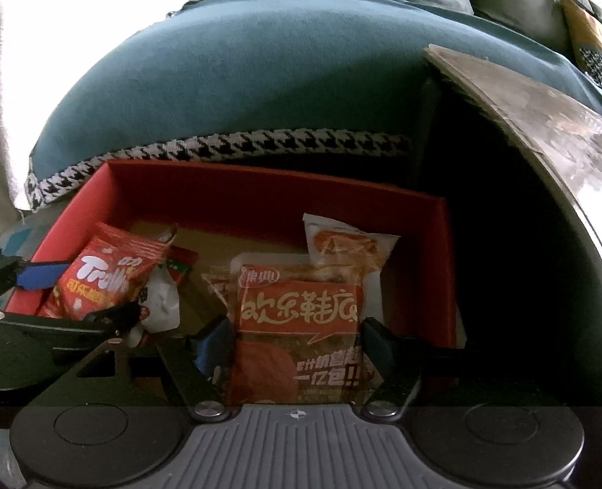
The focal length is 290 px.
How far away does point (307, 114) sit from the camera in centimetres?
21.3

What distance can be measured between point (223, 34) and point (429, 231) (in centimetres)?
21.4

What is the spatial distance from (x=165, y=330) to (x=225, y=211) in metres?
0.105

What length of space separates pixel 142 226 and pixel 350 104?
217 millimetres

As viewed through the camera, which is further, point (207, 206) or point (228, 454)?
point (207, 206)

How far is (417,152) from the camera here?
9.70 inches

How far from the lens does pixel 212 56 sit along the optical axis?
180 millimetres

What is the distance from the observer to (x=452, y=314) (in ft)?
0.420

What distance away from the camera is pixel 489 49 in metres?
0.197

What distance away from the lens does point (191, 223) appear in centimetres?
24.7

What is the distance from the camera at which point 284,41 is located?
0.182 meters

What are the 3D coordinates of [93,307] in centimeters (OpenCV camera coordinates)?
(-13.6, 4.0, 15.3)

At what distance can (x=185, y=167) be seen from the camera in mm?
203

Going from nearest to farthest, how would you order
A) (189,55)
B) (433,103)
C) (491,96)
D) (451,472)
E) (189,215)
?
1. (451,472)
2. (491,96)
3. (189,55)
4. (433,103)
5. (189,215)

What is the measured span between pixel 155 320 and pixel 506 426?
0.624 ft

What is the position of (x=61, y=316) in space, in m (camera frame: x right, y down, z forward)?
(-0.167, 0.048, 0.148)

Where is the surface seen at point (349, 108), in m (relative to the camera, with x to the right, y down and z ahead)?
(0.039, -0.109, 0.215)

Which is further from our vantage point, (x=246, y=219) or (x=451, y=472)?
(x=246, y=219)

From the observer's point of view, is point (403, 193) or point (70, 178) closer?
point (403, 193)

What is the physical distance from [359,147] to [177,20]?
0.252 metres

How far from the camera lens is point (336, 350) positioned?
0.125 meters

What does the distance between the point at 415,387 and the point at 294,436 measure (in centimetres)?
3.4

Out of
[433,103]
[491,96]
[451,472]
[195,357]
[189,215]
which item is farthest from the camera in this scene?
[189,215]
